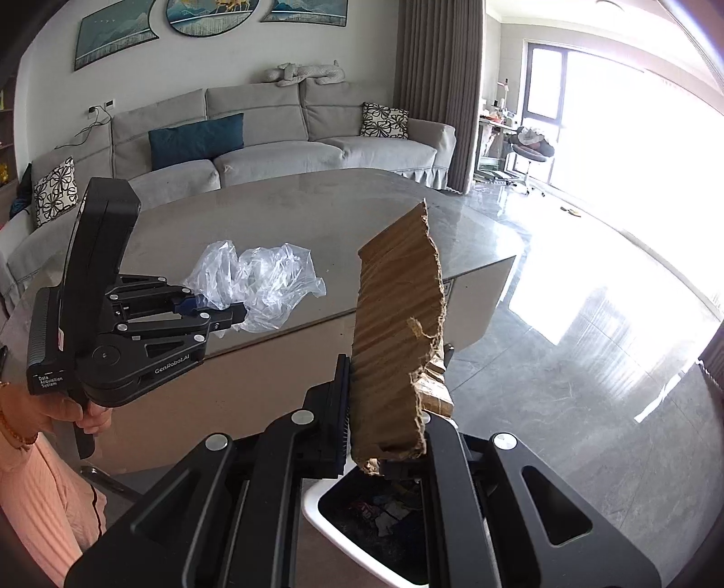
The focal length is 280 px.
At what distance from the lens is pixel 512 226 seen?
1.70 metres

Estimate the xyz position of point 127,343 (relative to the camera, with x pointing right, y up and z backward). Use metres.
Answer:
(-0.135, -0.027, -0.115)

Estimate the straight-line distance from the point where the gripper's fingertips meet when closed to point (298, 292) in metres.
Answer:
0.11

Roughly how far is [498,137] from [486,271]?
3.49 meters

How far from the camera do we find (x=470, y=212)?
0.63 metres

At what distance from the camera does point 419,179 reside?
1.82 metres

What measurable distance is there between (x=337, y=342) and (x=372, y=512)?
34.5 centimetres

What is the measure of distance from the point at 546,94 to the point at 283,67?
10.488 feet

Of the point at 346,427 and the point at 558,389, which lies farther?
the point at 558,389

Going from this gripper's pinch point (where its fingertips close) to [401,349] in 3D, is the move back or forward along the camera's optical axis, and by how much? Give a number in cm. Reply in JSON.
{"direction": "back", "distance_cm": 4.1}

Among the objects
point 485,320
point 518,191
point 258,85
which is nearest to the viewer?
point 485,320

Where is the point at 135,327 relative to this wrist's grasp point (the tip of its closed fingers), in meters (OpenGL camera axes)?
(-0.142, 0.017, 0.000)

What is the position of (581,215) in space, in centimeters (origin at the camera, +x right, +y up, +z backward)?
(241.4, 89.5, -225.5)

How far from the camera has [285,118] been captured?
5.376 feet

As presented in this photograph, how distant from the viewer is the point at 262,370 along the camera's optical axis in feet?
1.00

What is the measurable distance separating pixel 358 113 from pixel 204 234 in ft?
6.41

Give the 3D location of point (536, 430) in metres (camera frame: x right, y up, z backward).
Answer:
(0.469, -0.360, -0.576)

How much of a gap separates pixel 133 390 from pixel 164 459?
0.36 meters

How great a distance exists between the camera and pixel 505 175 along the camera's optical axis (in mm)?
2840

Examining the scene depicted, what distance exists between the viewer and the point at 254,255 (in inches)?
8.68

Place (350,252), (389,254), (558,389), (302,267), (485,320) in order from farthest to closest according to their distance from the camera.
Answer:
(558,389), (485,320), (350,252), (302,267), (389,254)

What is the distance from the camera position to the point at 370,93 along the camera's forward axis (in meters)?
1.91

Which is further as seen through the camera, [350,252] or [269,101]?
[269,101]

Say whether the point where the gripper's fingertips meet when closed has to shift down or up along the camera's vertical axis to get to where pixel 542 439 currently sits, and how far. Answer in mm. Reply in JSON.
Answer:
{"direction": "down", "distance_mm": 343}

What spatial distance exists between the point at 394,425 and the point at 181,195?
4.716 ft

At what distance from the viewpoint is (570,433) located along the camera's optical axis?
54.8 cm

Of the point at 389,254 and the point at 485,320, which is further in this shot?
the point at 485,320
